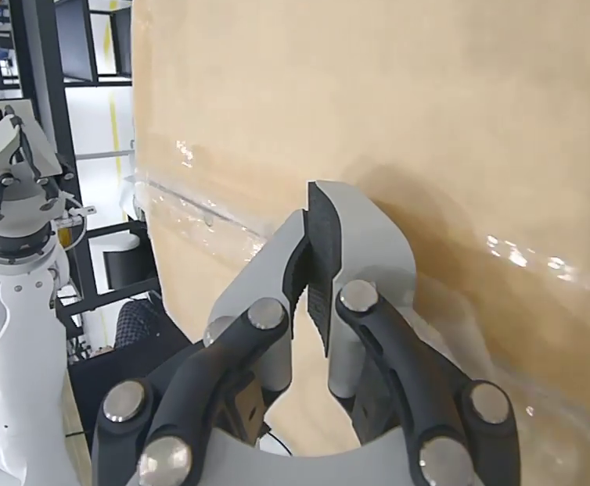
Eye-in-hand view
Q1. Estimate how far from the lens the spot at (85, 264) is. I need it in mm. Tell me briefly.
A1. 789 millimetres.

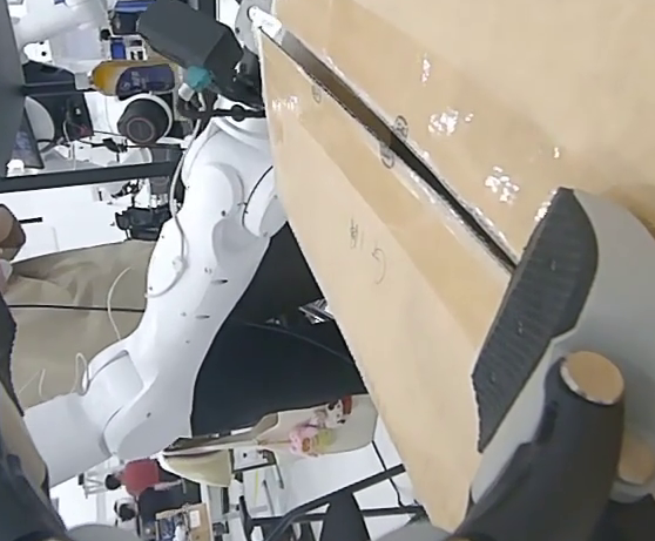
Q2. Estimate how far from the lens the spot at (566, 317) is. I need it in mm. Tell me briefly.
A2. 87 millimetres.

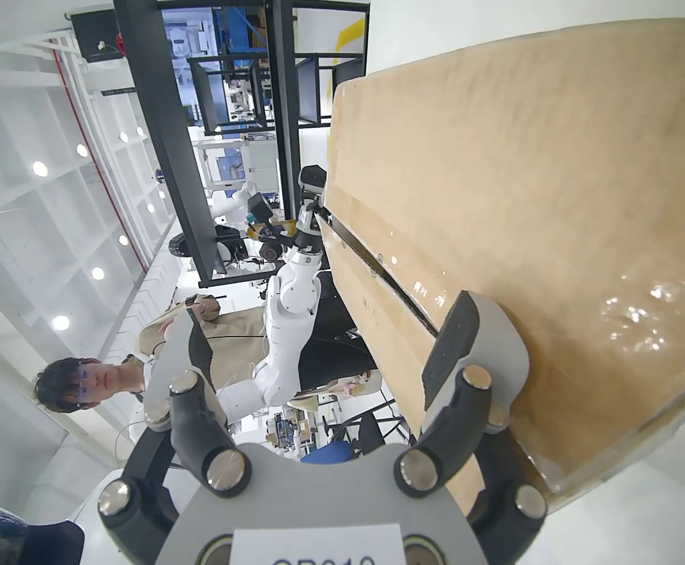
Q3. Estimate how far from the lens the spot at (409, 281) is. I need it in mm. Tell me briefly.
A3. 150 millimetres.

